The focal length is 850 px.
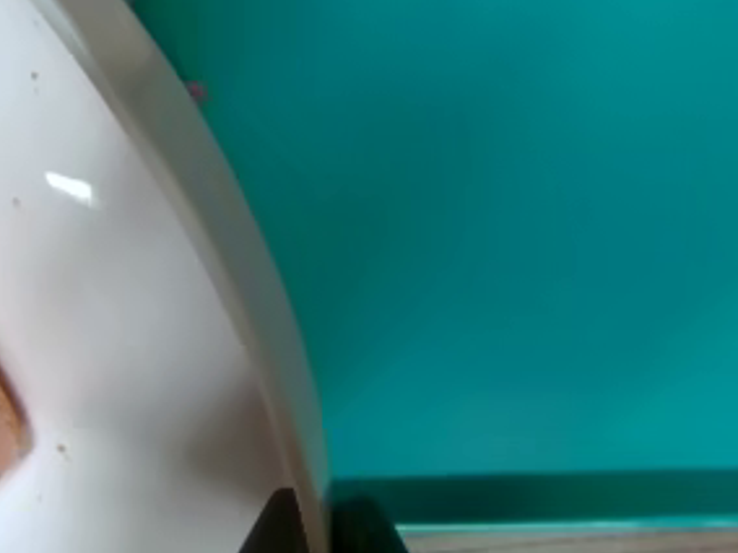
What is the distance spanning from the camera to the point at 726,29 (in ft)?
0.84

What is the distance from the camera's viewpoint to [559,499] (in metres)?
0.30

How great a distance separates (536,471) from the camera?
30.4cm

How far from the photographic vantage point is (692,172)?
0.884ft

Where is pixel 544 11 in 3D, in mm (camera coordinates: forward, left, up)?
(263, -55, 83)

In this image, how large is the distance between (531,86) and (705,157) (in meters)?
0.06

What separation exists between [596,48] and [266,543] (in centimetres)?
22.4

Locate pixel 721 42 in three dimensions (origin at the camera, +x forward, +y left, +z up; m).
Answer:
(0.258, -0.107, 0.071)

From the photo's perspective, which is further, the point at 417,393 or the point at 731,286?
the point at 417,393

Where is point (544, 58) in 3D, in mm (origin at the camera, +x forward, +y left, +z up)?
(267, -55, 69)

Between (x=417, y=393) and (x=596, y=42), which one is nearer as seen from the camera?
(x=596, y=42)

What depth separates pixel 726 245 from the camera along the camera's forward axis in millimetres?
274

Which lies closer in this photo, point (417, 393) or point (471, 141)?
point (471, 141)

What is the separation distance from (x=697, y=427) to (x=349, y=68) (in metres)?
0.17

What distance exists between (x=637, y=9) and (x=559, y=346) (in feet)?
0.37

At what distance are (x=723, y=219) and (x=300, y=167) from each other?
13.8cm

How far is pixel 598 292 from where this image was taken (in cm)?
28.4

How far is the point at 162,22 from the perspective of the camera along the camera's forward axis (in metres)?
0.28

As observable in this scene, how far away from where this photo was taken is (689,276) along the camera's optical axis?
10.96 inches

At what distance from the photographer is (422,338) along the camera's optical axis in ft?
0.98

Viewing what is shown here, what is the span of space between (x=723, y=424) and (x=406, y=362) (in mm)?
107
